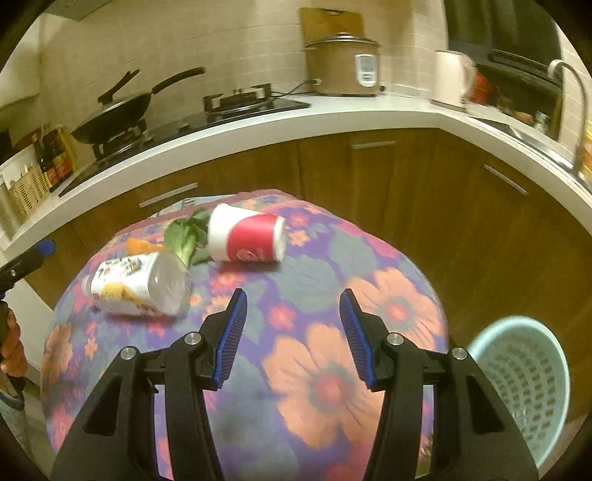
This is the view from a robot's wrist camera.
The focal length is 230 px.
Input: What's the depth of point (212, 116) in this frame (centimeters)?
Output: approx. 53.1 cm
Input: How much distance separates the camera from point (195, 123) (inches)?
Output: approx. 19.3 in
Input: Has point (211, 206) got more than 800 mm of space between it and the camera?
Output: no
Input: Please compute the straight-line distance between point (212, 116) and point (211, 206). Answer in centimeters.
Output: approx. 32.4 cm
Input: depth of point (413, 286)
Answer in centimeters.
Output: approx. 21.9 cm
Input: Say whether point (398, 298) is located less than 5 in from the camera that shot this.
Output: no
